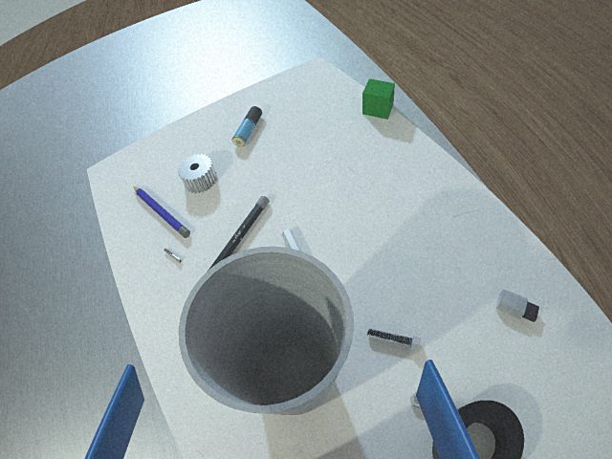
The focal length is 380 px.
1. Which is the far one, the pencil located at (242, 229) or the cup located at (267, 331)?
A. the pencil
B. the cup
A. the pencil
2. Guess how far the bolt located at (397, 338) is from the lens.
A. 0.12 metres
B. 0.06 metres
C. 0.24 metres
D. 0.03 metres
C. 0.24 metres
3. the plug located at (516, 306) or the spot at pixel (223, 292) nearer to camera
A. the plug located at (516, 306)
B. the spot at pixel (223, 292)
B. the spot at pixel (223, 292)
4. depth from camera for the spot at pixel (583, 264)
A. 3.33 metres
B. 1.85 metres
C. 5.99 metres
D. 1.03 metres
D. 1.03 metres
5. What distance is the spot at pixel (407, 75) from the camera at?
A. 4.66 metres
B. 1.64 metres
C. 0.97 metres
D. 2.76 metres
B. 1.64 metres
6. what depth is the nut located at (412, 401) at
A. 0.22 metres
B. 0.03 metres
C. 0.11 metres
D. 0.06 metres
A. 0.22 metres
